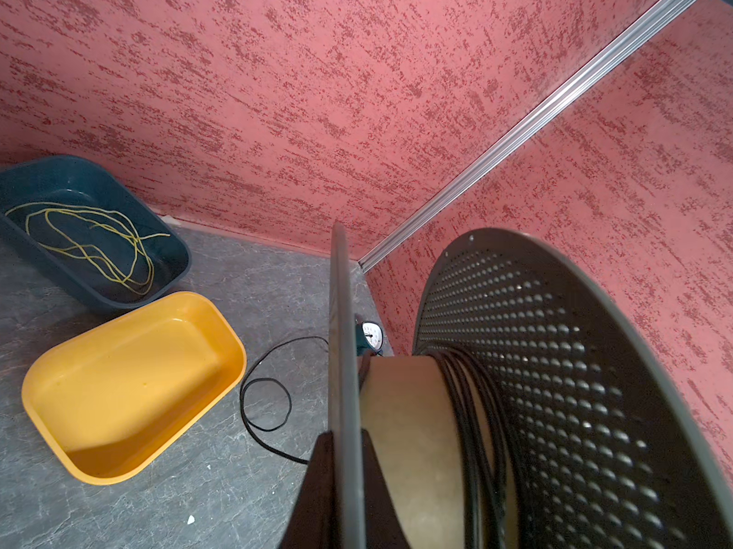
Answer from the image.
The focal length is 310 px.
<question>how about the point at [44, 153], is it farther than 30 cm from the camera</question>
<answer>Yep</answer>
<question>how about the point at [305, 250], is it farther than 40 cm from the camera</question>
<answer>Yep</answer>
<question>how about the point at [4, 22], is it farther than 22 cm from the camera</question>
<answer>Yep</answer>
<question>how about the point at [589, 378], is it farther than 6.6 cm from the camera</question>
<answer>Yep</answer>
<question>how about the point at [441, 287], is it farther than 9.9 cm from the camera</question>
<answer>Yep</answer>
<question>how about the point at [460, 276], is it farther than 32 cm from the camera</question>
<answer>Nope</answer>
